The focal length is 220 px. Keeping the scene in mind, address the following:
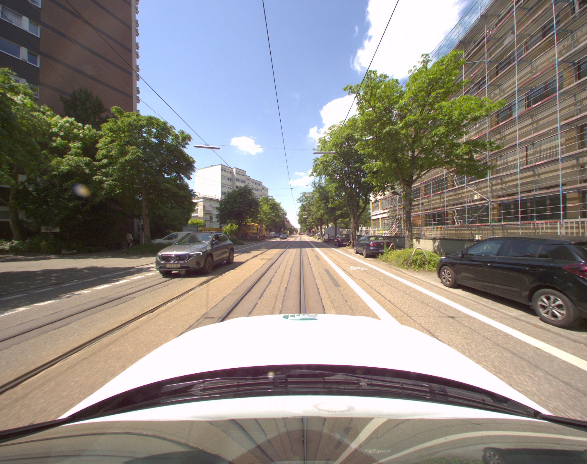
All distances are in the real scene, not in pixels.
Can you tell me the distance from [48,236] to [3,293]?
677 inches

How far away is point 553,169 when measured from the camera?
51.0 feet

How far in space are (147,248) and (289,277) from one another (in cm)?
1487

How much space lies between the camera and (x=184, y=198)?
1884 cm

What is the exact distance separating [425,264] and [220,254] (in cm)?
855

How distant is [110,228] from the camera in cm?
1935

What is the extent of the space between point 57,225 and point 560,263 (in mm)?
23741

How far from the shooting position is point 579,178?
14.1 metres

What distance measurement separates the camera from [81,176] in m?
16.3

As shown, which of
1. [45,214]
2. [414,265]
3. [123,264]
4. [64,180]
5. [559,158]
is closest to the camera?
[414,265]

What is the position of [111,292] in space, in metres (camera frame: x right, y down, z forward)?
(-5.00, 1.64, 5.90)

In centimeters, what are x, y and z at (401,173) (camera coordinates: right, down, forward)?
(485, -261, 1022)

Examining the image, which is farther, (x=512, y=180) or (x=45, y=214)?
(x=512, y=180)

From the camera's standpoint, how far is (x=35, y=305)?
4876 mm

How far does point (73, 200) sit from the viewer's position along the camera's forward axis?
52.8ft

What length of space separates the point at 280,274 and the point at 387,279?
3745 mm

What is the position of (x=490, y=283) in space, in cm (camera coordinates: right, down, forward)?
(428, 116, 487)

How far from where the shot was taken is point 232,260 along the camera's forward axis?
11.7 metres

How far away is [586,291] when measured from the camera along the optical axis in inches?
128

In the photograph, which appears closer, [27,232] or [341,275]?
[341,275]

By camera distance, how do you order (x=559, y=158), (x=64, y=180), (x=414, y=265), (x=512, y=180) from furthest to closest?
(x=512, y=180) > (x=64, y=180) > (x=559, y=158) > (x=414, y=265)

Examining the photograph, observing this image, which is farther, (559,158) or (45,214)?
(45,214)

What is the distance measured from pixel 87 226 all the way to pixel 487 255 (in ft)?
77.2
